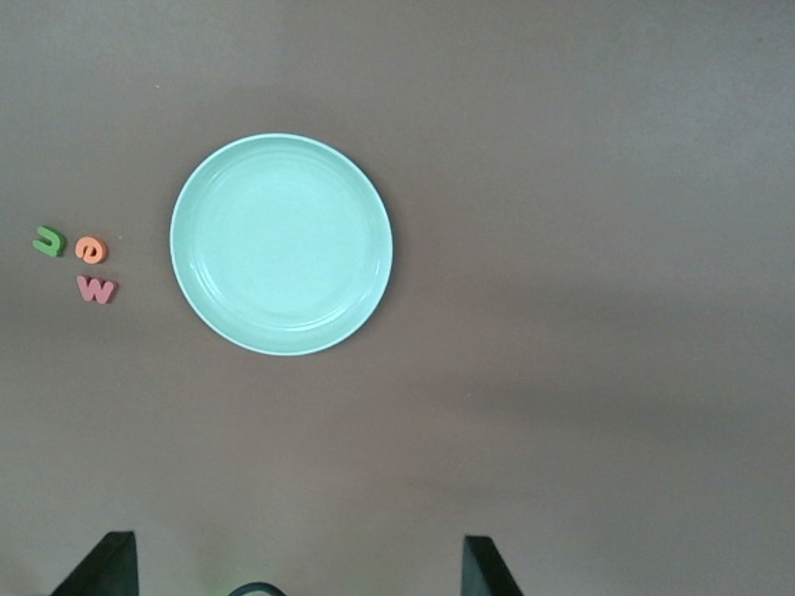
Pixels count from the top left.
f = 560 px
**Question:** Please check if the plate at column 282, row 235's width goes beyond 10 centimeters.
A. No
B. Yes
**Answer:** B

